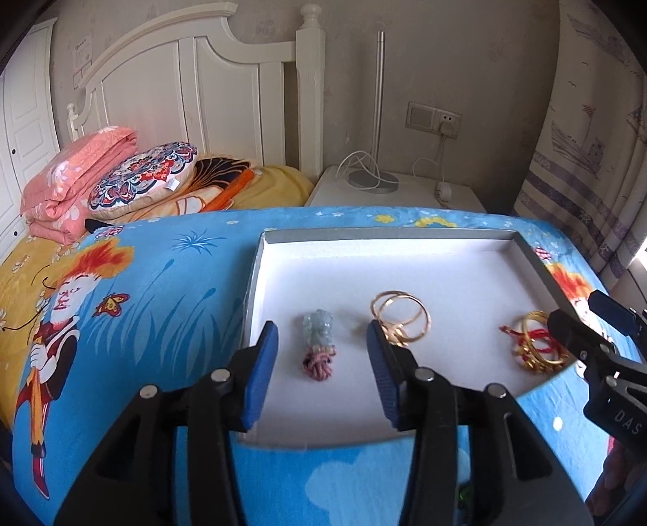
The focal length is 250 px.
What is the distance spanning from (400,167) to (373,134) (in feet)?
0.562

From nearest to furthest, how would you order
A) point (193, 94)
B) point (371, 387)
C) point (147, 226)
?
point (371, 387) → point (147, 226) → point (193, 94)

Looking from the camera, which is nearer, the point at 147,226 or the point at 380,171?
the point at 147,226

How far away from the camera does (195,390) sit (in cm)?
6.4

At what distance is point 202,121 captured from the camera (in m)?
0.717

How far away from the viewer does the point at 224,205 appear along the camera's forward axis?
1.990 ft

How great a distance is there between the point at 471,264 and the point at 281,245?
18.8 cm

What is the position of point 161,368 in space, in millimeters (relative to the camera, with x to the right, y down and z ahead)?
(-118, 77, 144)

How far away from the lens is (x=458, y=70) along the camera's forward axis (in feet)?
1.655

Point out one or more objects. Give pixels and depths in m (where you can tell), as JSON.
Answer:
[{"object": "folded pink quilt", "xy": [79, 181]}, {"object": "pink knot", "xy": [319, 364], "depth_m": 0.142}, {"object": "gold bangle", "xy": [542, 344]}]

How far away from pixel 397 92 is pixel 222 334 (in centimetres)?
77.2

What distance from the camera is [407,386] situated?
0.228 ft

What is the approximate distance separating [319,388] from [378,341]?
0.070 metres

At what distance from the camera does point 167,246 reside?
0.230m

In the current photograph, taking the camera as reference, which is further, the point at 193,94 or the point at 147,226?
the point at 193,94

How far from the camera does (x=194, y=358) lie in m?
0.153

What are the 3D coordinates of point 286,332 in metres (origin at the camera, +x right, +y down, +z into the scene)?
(-0.026, 0.049, 0.171)

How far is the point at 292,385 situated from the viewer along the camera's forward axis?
0.472 feet
